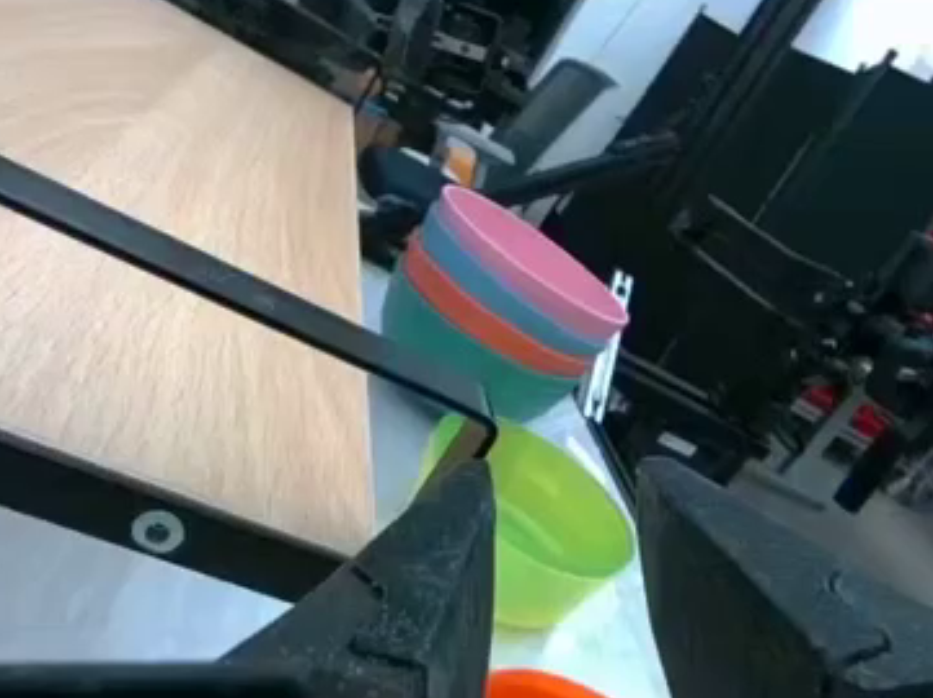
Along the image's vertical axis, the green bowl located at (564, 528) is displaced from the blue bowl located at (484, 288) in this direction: down.
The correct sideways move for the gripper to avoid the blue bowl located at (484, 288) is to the right.
